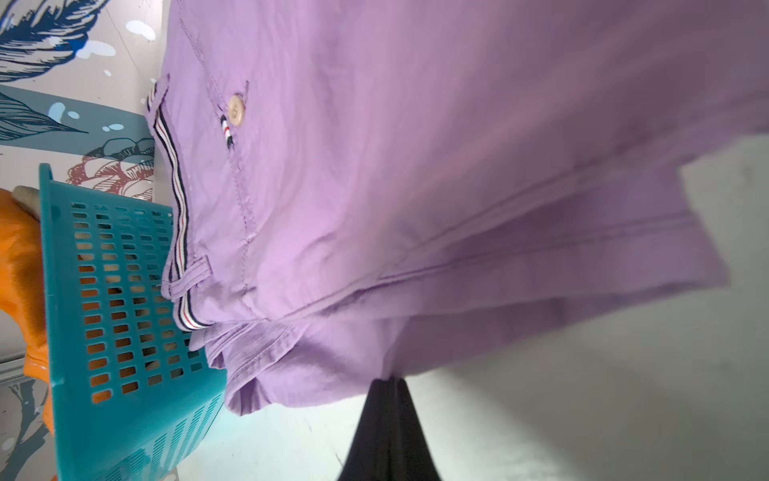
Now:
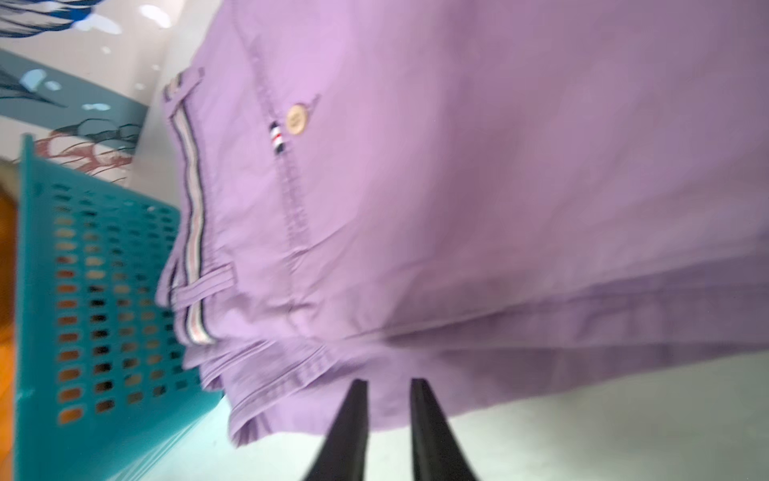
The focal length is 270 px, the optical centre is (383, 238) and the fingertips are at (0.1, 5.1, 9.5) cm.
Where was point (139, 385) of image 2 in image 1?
[159, 369]
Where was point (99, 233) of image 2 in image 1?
[114, 242]
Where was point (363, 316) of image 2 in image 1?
[291, 295]
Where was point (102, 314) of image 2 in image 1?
[122, 312]
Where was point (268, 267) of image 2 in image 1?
[232, 256]
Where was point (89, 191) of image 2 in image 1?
[103, 206]
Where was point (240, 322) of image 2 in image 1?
[215, 308]
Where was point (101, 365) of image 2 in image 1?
[124, 355]
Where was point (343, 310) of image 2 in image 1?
[274, 290]
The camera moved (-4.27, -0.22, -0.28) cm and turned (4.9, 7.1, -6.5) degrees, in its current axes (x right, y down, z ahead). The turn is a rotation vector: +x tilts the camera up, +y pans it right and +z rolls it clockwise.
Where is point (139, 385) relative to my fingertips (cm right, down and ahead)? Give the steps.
Same point in image 1: (159, 369)
Lens distortion: small
With the camera's turn undone = (159, 369) rotated by (-4.9, -7.1, 6.5) degrees = (64, 385)
Disparity in x = 64 - 139 = -75 px
Pixels from centre = 64 - 383 = -319 px
Depth = (focal length * move right - pixels from centre * move ahead) / disparity = (270 * (-4.27) - (-319) * (-0.28)) / (-75) = (-1152.9 - 89.32) / (-75) = -1242.22 / (-75) = 16.6 cm
Right of the camera ≈ -15.1 cm
Down from the camera ≈ 8.5 cm
Offset = (right, down, depth) - fingertips = (-15.1, 8.5, 16.6) - (0.1, 5.1, 9.5) = (-15.2, 3.4, 7.1) cm
Between the fingers? no
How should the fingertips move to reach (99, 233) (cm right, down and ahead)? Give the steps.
Same point in image 1: (114, 242)
Lens distortion: small
With the camera's turn undone = (114, 242) rotated by (-4.9, -7.1, 6.5) degrees = (38, 230)
Disparity in x = 38 - 99 = -61 px
Pixels from centre = 38 - 383 = -345 px
Depth = (focal length * move right - pixels from centre * move ahead) / disparity = (270 * (-4.27) - (-345) * (-0.28)) / (-61) = (-1152.9 - 96.6) / (-61) = -1249.5 / (-61) = 20.5 cm
Right of the camera = (x - centre x) * depth / focal length = (99 - 383) * 20.5 / 270 = -21.6 cm
Down from the camera = (y - centre y) * depth / focal length = (233 - 238) * 20.5 / 270 = -0.4 cm
Offset = (right, down, depth) - fingertips = (-21.6, -0.4, 20.5) - (0.1, 5.1, 9.5) = (-21.7, -5.5, 11.0) cm
Between the fingers? no
